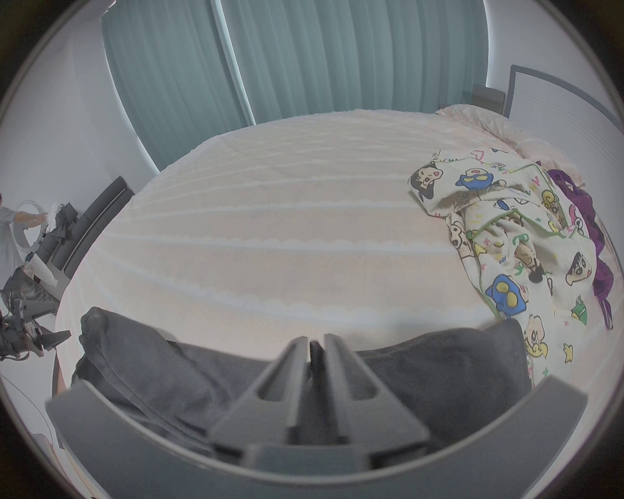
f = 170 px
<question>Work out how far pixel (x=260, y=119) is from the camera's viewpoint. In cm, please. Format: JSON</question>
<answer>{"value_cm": 110.4}</answer>
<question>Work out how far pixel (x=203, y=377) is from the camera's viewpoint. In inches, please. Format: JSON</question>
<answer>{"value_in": 4.5}</answer>
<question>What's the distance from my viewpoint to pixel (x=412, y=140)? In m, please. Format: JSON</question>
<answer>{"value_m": 0.374}</answer>
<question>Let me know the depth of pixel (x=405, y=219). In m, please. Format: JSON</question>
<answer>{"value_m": 0.199}</answer>
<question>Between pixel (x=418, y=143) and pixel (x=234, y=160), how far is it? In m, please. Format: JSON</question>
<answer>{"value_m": 0.534}</answer>
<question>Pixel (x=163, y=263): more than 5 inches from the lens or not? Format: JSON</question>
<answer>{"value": true}</answer>
